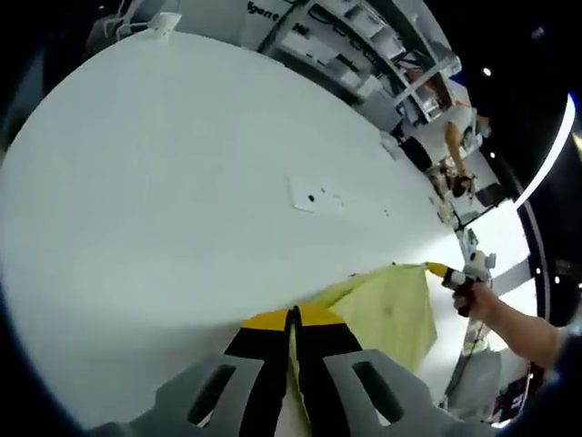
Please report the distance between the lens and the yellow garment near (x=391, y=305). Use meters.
That's 0.229 m.

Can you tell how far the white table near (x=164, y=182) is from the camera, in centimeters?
Estimated at 14.5 cm.

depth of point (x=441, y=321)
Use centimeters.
36.7 cm.

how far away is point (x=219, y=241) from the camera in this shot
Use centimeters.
About 15.6 cm from the camera.

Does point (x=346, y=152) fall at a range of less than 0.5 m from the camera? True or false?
True

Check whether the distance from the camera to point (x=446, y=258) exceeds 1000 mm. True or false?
False

